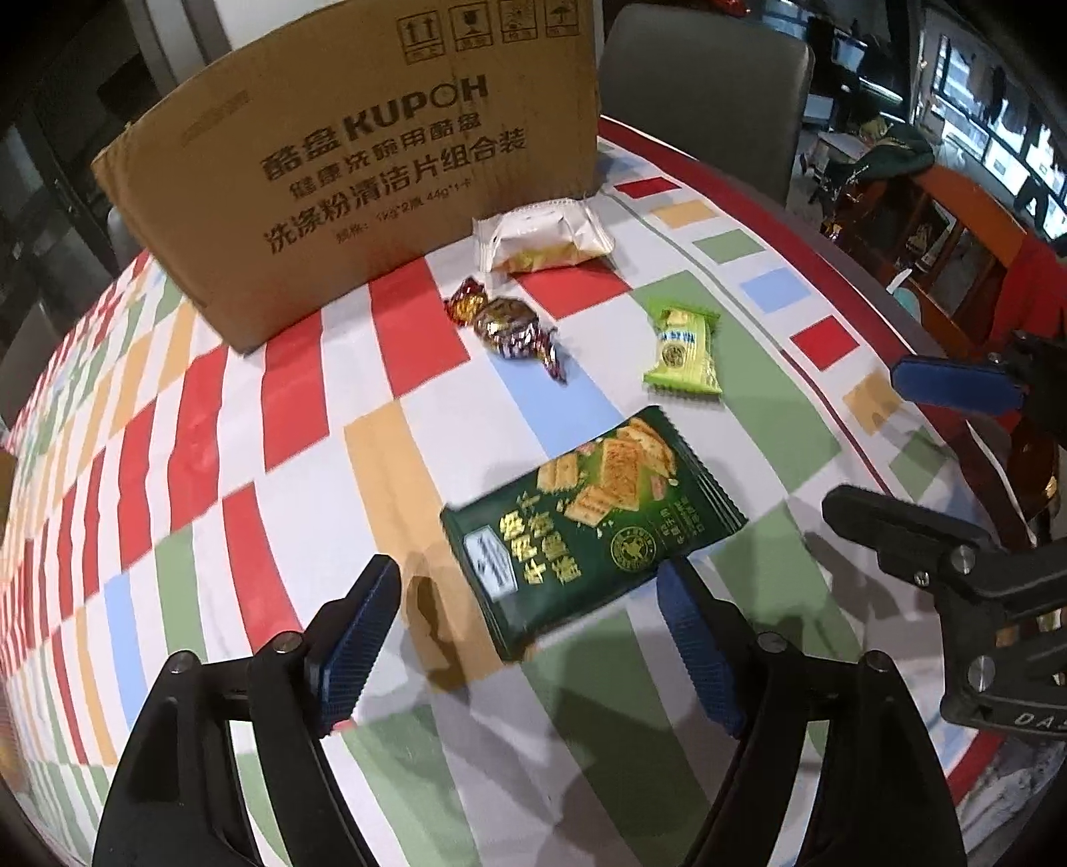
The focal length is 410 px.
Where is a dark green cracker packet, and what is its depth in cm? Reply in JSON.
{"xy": [594, 521], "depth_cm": 12.1}
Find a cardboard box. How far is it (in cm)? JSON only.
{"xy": [374, 167], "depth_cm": 14.1}
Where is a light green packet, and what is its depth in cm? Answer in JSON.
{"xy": [684, 351], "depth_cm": 14.1}
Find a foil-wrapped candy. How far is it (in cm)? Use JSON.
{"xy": [511, 327], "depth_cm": 15.1}
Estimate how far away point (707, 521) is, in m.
0.121
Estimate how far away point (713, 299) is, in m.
0.168
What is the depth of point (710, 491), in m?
0.127
